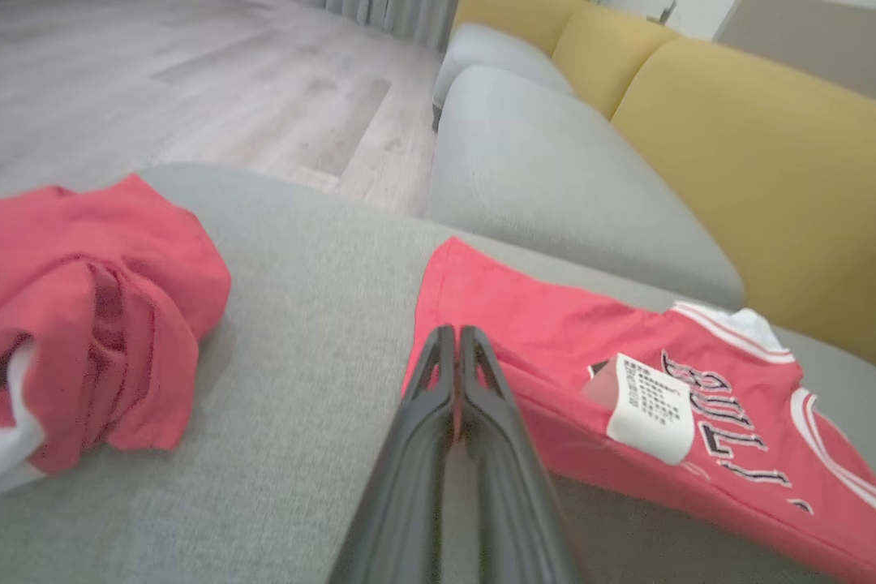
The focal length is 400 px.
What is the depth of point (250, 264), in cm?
30.0
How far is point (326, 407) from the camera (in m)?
0.23
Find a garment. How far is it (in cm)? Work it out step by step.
Location: (539, 324)
Endpoints: (417, 302), (875, 475)
Apparent span = √((875 - 417)² + (475 - 302)²) = 490 px
Actual span ≈ 40.2 cm
Distance = focal length · actual span / apparent span = 400 · 40.2 / 490 = 32.8 cm
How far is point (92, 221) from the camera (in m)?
0.20
